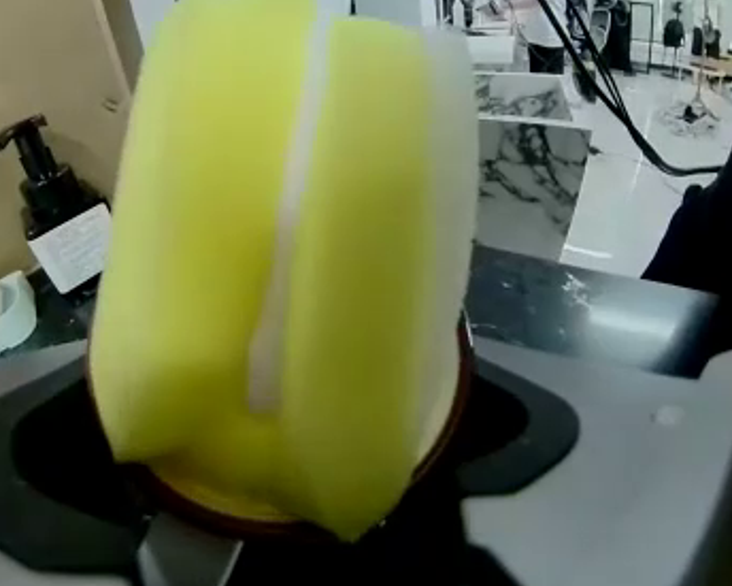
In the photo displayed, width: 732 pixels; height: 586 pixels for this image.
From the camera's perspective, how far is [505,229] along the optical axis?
0.65 m

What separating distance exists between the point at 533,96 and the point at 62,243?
105.5 cm

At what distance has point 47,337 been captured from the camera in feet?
0.53

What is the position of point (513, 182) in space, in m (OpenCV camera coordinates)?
(0.283, -0.187, 0.581)

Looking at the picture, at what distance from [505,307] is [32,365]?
0.20m

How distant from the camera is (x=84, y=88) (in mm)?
159

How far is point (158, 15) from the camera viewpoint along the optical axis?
319mm

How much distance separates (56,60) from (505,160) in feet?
2.17

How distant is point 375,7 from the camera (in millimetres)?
823

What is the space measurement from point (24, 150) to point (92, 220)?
7.4 cm

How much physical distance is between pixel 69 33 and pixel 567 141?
69.0 cm

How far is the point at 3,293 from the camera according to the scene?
0.16 m

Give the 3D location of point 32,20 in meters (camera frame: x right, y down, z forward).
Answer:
(-0.232, -0.181, 0.090)

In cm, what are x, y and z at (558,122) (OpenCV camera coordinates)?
(34.9, -26.0, 49.3)

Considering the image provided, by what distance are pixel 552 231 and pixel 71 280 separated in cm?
73.5

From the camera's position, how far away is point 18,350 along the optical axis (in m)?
0.15

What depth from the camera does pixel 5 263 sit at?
0.17m

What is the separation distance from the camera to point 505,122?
51.2cm
